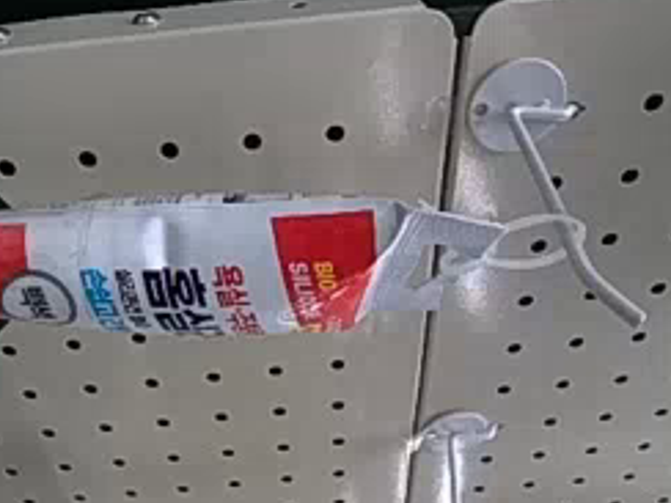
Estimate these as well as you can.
**Question:** What is the distance between the camera and the spot at (x=611, y=366) (cm)? No need to be exact.
**Answer:** 31

**Question:** Which sits closer to the camera, the spot at (x=31, y=408) or the spot at (x=427, y=45), in this frame?
**Answer:** spot at (x=427, y=45)

**Question:** Which is farther out, the spot at (x=592, y=171) or the spot at (x=567, y=375)?
**Answer:** spot at (x=567, y=375)

**Question:** The spot at (x=389, y=391) — depth (cm)? No need to be exact.
**Answer:** 30

**Question:** What's the depth to the spot at (x=1, y=432) (cm)? No need to be exact.
**Answer:** 27

